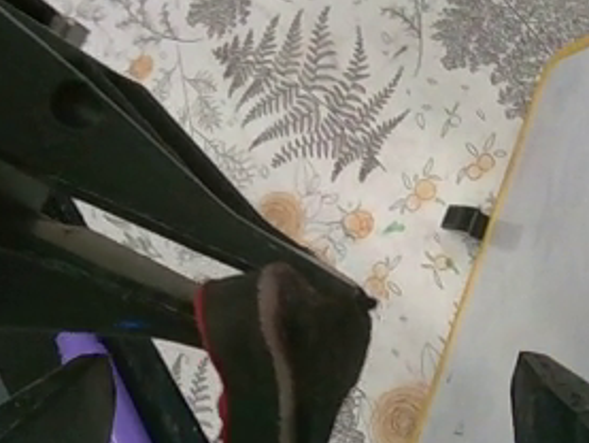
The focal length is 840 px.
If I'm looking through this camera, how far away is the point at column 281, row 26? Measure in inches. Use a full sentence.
From the viewpoint of this photo, the point at column 281, row 26 is 21.6 inches away.
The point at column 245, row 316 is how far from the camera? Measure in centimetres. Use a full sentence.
The point at column 245, row 316 is at a depth of 15.0 centimetres.
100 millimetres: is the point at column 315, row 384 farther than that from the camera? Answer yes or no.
yes
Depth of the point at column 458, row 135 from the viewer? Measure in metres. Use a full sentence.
The point at column 458, row 135 is at a depth of 0.464 metres.
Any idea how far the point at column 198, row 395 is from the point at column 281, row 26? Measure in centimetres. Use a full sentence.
Going straight from the point at column 198, row 395 to the point at column 281, row 26 covers 24.1 centimetres.
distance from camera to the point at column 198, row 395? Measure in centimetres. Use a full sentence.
Along the camera's viewing axis, the point at column 198, row 395 is 51.4 centimetres out.
